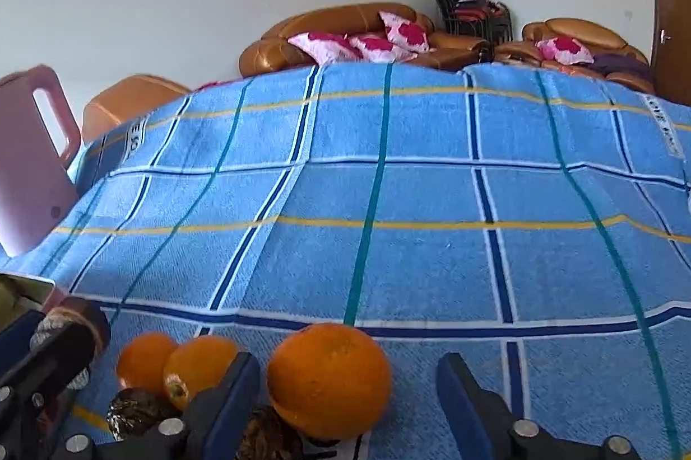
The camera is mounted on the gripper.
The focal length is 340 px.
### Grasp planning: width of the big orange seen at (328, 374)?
Around 4.4 cm.

